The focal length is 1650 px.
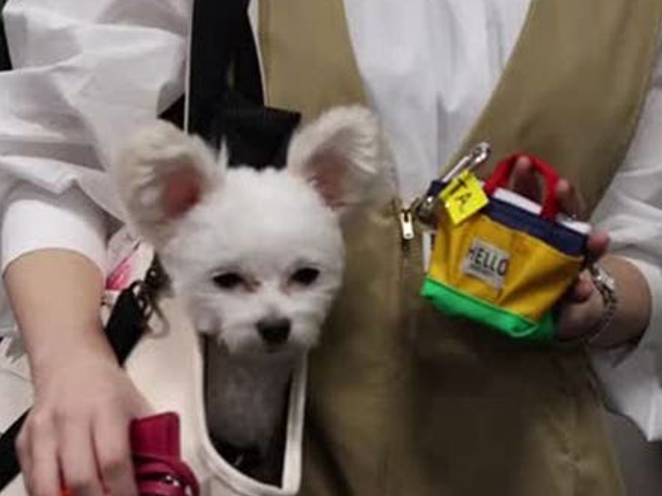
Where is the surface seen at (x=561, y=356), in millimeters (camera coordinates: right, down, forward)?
(144, 68, 1026)

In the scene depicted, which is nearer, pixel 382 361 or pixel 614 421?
pixel 382 361

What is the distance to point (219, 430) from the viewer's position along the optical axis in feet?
3.04

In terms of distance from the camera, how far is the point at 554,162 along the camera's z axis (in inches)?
38.5

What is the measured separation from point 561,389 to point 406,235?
0.51 ft

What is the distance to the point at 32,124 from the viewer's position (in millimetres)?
964

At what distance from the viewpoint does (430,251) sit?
0.96 m

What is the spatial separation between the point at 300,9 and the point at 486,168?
0.14 metres

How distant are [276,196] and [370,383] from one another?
155 mm

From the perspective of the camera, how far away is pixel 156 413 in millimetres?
831

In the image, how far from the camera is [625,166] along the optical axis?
1.03 m

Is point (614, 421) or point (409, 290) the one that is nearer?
point (409, 290)

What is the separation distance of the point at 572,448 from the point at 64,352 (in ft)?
1.15

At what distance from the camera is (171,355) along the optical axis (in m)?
0.88

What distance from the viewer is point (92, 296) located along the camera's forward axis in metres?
0.90

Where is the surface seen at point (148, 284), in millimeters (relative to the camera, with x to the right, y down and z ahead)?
(-100, 20, 904)

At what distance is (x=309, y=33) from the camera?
3.09 ft

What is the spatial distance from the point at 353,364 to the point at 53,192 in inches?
7.9

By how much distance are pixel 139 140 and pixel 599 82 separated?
0.29m

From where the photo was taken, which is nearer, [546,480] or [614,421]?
[546,480]

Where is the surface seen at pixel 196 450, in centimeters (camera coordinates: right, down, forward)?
(-7, 10, 83)
